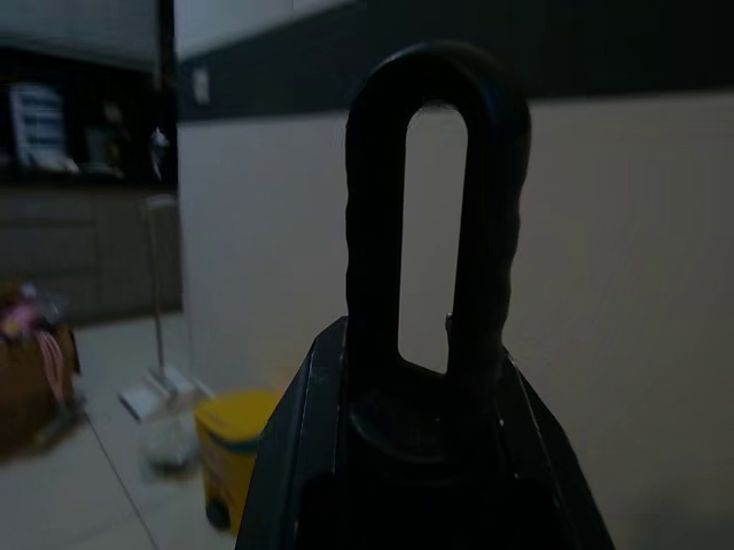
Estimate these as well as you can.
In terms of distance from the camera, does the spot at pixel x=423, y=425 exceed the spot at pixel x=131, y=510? No.
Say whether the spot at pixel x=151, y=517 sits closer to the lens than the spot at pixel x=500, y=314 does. No.
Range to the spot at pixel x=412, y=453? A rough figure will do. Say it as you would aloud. Seven centimetres.
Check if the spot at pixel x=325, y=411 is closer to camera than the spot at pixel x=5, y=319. Yes.
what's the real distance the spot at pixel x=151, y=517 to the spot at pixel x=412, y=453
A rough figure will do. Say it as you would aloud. One hundred nineteen centimetres.
